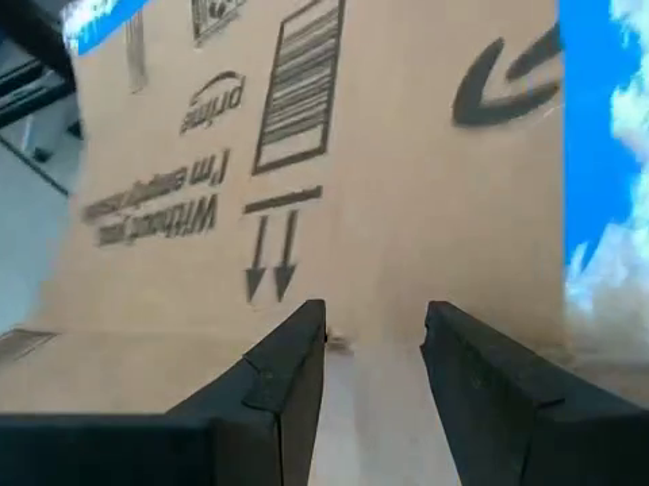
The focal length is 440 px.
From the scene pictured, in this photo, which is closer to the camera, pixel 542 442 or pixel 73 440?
pixel 73 440

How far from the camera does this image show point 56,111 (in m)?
0.61

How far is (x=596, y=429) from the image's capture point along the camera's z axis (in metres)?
0.04

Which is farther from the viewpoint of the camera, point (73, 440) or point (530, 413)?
point (530, 413)

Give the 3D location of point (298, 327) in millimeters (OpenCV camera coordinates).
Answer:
(-5, 17, 87)

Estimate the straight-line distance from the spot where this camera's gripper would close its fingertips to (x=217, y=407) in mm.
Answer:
58

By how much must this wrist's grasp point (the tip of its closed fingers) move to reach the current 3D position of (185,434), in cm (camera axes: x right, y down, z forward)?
(-2.4, -0.4, -7.4)

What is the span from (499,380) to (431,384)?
33 millimetres

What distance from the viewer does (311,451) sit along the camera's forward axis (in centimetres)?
8.3

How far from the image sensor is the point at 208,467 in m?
0.04

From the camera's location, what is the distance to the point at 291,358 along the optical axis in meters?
0.07

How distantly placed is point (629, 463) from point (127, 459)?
0.151ft

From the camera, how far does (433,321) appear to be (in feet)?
0.32

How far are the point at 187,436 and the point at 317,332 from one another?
0.173ft

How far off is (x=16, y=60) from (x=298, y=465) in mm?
753

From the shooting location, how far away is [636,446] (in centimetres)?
4.0

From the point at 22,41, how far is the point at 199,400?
0.61m

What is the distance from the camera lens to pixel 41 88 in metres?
0.59

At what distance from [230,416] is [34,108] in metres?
0.71

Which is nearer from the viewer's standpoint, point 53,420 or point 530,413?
point 53,420

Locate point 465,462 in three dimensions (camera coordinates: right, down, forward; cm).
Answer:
(2.6, 4.1, 8.0)

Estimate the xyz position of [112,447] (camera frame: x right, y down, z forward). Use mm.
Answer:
(-17, 17, 35)

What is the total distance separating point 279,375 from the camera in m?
0.07
